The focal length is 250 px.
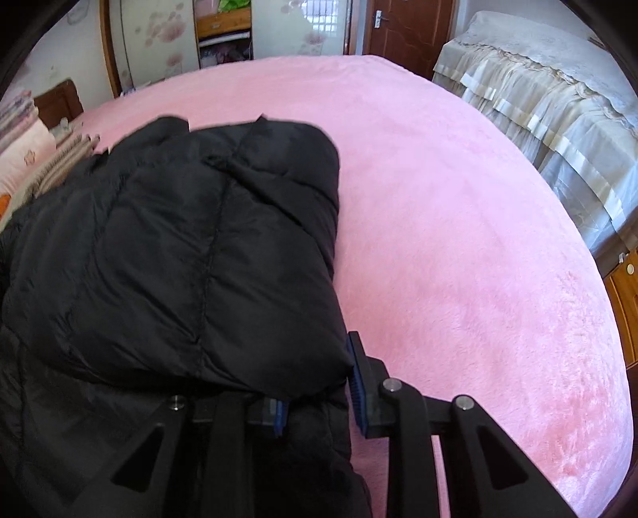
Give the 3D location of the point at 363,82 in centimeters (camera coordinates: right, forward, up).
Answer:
(10.0, 42.8, 43.8)

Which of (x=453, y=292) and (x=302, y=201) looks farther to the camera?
(x=453, y=292)

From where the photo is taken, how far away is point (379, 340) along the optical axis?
13.3 centimetres

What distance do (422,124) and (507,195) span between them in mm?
162

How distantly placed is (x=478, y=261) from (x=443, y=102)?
17.68 inches

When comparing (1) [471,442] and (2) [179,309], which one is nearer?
(1) [471,442]

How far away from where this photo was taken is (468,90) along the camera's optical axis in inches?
31.12

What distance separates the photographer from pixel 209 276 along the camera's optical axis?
0.09 metres

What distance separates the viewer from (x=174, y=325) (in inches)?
3.08

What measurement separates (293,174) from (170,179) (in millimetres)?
69

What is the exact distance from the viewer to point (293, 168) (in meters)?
0.13

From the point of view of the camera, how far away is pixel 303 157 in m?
0.14

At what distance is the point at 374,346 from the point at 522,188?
29.9 cm

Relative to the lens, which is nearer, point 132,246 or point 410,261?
point 132,246

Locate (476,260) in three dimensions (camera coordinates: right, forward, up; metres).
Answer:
(0.121, 0.162, 0.010)

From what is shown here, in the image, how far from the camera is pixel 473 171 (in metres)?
0.23

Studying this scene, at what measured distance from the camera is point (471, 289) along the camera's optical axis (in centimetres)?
14.9

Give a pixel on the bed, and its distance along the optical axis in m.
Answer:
[459, 219], 0.183 m

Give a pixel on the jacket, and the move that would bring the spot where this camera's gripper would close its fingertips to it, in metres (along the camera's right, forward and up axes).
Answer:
[180,247], offset (-0.061, -0.036, 0.048)
